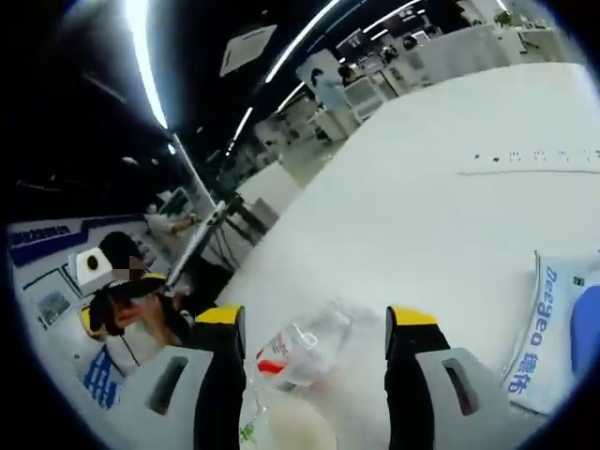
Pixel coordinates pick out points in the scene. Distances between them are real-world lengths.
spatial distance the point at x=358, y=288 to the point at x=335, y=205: 20.9 cm
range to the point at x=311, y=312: 22.8 cm
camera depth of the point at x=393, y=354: 7.4 cm
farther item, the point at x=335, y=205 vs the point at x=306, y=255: The point at x=335, y=205
